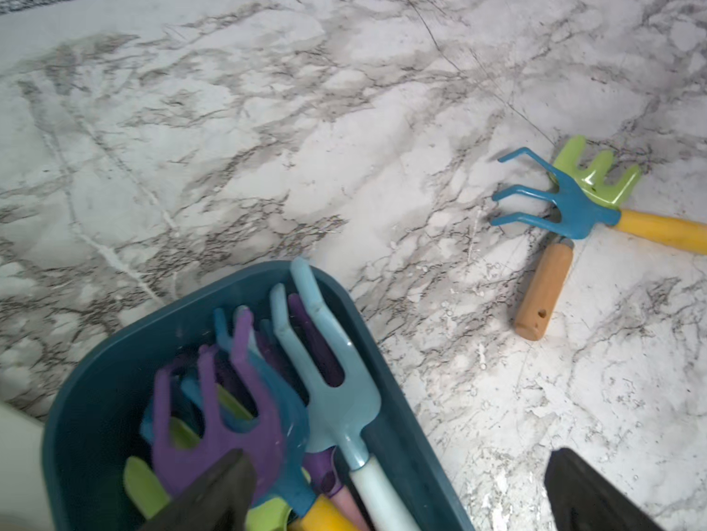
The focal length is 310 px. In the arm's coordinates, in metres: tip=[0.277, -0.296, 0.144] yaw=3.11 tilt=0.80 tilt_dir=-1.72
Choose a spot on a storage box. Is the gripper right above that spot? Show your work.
Storage box: pixel (97, 426)
Where the gripper would land: (375, 430)
Error right in the picture ~ -0.150 m
Error up in the picture ~ 0.005 m
Picture right, in the arm's axes = (cos(yaw), sin(yaw)) = (cos(3.11), sin(3.11)) = (-1.000, 0.032)
Picture up, in the arm's axes = (-sin(yaw), cos(yaw)) = (-0.032, -1.000)
Move = error right * picture right + error up * picture up = -0.150 * (-1.000, 0.032) + 0.005 * (-0.032, -1.000) = (0.150, -0.010) m
New position = tip + move = (0.277, -0.296) + (0.150, -0.010) = (0.427, -0.306) m
Distance to move = sqrt(0.150**2 + (-0.010)**2) = 0.150 m
Lined up (within 0.02 m)? 0.150 >= 0.02, so no
